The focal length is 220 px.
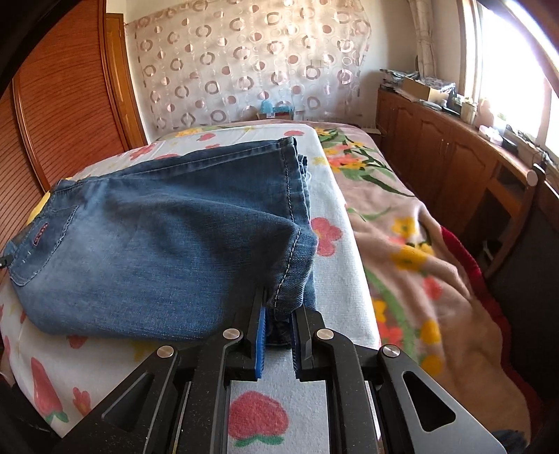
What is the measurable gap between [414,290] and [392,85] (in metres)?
1.807

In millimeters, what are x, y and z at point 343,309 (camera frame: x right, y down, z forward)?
(37, 39, 116)

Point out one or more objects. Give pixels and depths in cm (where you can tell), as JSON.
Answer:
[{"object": "pants", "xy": [157, 251], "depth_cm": 13.5}, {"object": "floral blanket", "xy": [419, 244]}]

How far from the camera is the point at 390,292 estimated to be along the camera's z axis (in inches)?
15.12

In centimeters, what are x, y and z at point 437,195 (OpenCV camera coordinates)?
(93.5, -26.3, 102.7)

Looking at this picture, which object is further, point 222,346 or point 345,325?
point 345,325

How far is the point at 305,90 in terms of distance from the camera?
1634 millimetres

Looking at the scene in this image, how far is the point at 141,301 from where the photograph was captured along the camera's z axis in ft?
0.362

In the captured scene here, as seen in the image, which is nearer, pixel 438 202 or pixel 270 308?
pixel 270 308

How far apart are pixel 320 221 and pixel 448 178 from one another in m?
1.205

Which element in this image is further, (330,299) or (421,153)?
(421,153)

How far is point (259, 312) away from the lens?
8.6 cm

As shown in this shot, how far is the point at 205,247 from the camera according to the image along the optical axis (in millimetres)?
133

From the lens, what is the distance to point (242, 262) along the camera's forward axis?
12.4cm

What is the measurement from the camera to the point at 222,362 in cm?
5.9

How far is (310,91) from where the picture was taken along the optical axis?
5.341 feet

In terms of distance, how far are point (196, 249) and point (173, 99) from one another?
2294mm

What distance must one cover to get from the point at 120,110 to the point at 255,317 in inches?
63.51
